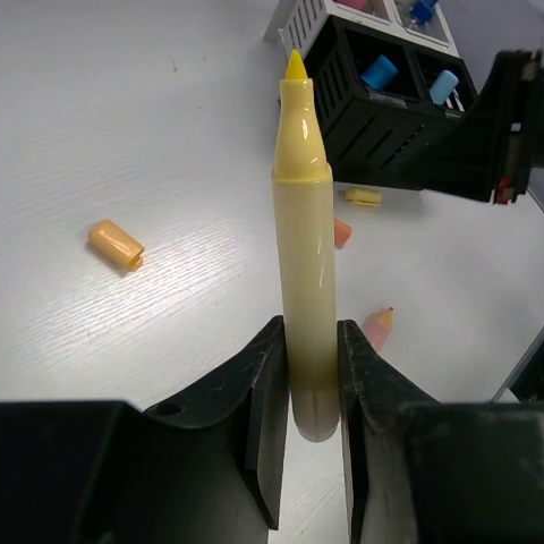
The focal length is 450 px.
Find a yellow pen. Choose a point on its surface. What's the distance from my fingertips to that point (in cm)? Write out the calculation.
Where the fingertips would meet: at (314, 326), depth ≈ 14.9 cm
Yellow pen: at (302, 170), depth ≈ 9.7 cm
Ahead = object depth − fingertip depth = 9.7 − 14.9 = -5.2 cm
Right of the fingertips ≈ -0.1 cm
Down from the fingertips ≈ -4.0 cm
Distance = √(ahead² + right² + down²) = √((-5.2)² + (-0.1)² + (-4.0)²) = 6.6 cm
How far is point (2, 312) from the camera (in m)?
0.310
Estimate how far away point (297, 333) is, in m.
0.116
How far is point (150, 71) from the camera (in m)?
0.457
